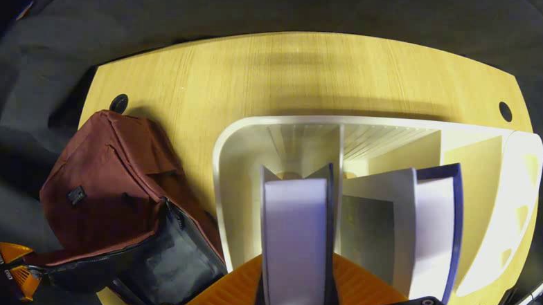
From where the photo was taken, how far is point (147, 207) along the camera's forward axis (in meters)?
0.24

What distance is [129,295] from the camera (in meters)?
0.27

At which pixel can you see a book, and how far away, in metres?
[296, 269], 0.096 metres

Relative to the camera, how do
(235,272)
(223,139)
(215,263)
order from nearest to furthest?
1. (235,272)
2. (223,139)
3. (215,263)

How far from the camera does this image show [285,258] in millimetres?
99

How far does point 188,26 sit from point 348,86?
298mm

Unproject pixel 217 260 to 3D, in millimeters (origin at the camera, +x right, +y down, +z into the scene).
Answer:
(-72, 154, 246)

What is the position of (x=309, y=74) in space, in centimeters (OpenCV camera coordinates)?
(6.0, -14.8, 34.5)

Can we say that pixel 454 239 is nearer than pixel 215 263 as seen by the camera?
Yes

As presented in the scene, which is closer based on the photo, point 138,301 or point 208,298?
point 208,298

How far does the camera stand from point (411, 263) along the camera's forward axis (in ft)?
0.25

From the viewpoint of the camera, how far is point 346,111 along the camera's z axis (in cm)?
32.8

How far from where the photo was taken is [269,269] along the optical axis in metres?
0.10

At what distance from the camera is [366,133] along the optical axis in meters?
0.16

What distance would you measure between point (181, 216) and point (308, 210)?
20.7 cm

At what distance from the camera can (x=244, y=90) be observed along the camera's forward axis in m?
0.35

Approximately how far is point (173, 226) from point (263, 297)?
240mm

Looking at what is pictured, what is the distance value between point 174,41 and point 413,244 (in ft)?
1.59
